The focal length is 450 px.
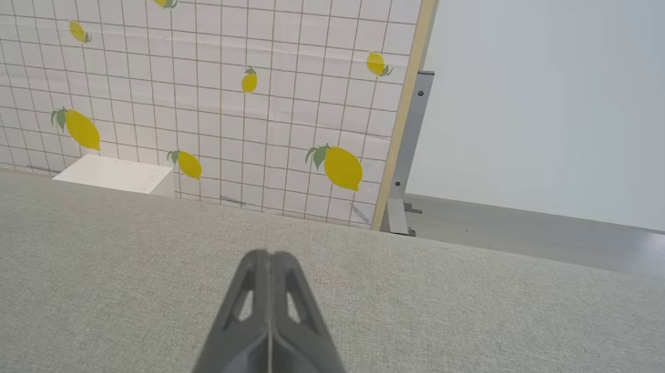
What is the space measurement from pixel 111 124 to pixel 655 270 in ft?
4.322

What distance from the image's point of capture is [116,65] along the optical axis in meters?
0.871

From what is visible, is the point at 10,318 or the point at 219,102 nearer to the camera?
the point at 10,318

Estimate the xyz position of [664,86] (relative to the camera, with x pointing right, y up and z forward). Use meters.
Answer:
(0.647, 0.193, 1.003)

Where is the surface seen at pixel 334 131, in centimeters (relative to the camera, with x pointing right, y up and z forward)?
(0.5, 10.7, 90.1)

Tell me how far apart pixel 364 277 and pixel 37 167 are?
3.134 ft

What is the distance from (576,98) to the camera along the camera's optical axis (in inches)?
40.32

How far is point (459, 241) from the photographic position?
109.7 centimetres

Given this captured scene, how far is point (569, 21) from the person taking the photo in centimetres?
96.0

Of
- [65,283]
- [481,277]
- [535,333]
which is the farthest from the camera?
[481,277]

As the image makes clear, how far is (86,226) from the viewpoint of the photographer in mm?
378

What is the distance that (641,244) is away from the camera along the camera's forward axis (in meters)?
1.165

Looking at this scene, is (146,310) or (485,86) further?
(485,86)

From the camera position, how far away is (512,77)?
1.012 meters

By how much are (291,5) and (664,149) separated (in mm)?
836

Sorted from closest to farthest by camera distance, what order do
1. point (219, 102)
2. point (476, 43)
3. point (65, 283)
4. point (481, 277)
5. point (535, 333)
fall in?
point (65, 283) → point (535, 333) → point (481, 277) → point (219, 102) → point (476, 43)

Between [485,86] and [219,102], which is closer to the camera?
[219,102]

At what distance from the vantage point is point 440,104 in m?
1.045

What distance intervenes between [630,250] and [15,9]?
146.6cm

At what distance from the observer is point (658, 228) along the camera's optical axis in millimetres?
1144

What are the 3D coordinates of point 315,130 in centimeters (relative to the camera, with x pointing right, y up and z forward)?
(-3.2, 11.0, 90.2)

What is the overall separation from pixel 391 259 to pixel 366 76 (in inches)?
20.18

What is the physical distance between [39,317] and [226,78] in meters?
0.669
